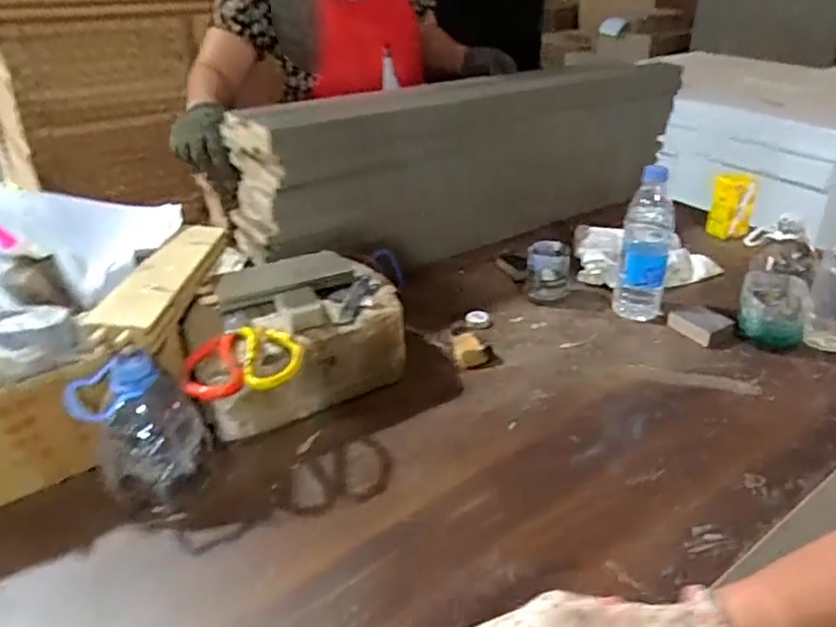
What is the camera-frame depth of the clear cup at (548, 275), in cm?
91.5
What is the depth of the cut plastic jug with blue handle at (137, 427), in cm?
57.3
